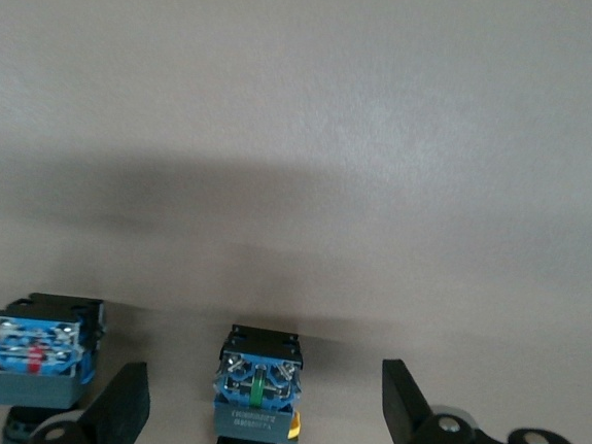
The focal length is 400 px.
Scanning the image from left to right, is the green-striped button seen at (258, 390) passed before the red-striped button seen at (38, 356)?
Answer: no
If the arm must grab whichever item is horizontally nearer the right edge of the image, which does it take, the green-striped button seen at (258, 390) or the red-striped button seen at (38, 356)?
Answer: the green-striped button
